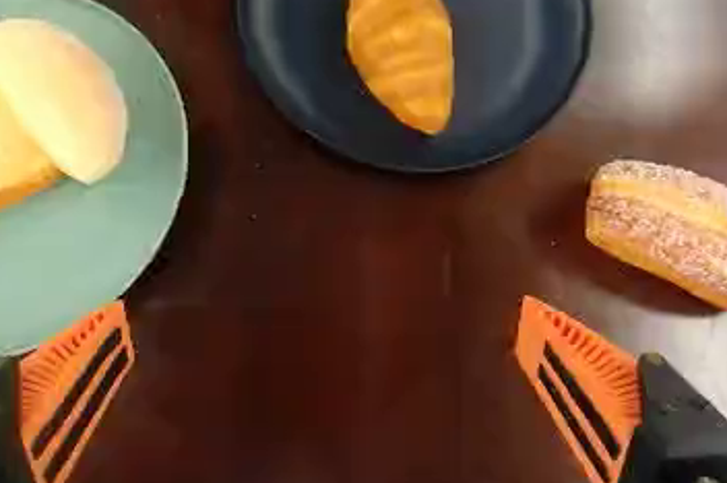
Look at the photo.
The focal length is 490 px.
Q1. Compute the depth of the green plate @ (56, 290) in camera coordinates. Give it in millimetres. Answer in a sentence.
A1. The distance between the lens and the green plate @ (56, 290) is 314 millimetres.

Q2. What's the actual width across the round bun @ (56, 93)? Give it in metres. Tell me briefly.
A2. The round bun @ (56, 93) is approximately 0.058 metres in width.

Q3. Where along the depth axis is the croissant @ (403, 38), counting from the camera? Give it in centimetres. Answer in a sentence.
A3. Along the camera's viewing axis, the croissant @ (403, 38) is 31.9 centimetres out.

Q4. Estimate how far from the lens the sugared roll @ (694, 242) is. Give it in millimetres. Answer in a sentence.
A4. Relative to the camera, the sugared roll @ (694, 242) sits at a depth of 286 millimetres.

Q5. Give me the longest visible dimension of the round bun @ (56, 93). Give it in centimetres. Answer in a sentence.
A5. In real life, the round bun @ (56, 93) is about 10.7 centimetres long.

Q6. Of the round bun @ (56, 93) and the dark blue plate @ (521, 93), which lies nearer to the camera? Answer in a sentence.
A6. For the round bun @ (56, 93) versus the dark blue plate @ (521, 93), closer to the camera is the round bun.

